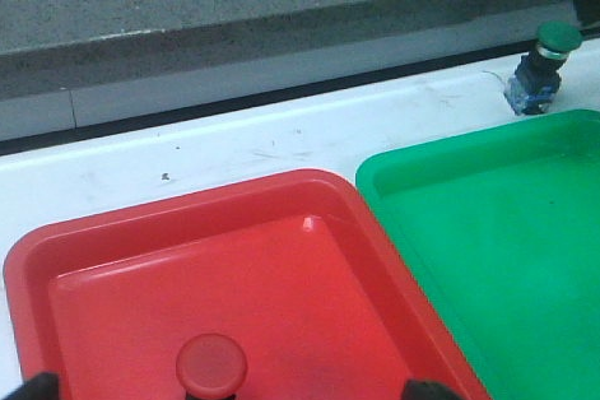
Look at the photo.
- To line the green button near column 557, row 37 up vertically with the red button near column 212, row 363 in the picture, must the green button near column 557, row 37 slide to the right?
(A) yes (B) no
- B
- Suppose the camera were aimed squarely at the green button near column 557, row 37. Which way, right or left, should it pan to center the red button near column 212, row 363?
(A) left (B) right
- A
